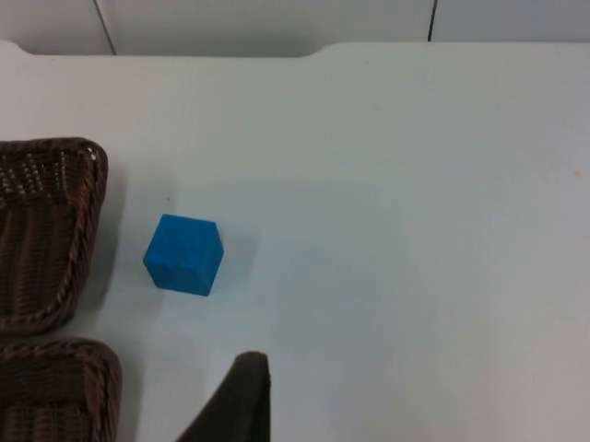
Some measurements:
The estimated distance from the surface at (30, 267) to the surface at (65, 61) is 30.7 centimetres.
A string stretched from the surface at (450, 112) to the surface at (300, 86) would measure 17.0 centimetres.
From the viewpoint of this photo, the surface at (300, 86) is 64.7 centimetres away.
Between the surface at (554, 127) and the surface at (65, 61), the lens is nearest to the surface at (554, 127).
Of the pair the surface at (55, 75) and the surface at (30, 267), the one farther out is the surface at (55, 75).
